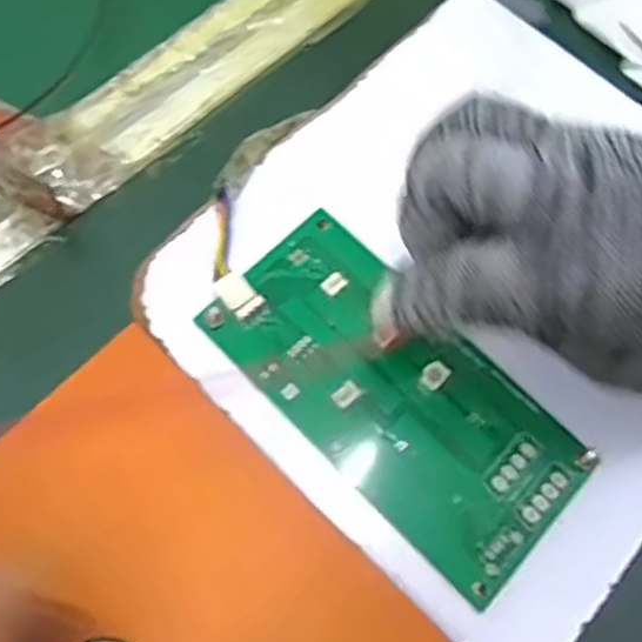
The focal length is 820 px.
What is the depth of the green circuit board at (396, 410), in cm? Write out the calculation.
Edges: (258, 260), (540, 539)
Physical size ≈ 13.7 cm
Size in pixels = √((540 − 258)² + (539 − 260)²) = 397 px
Distance = focal length × physical size ÷ size in pixels = 820 × 13.7 ÷ 397 = 28.3 cm
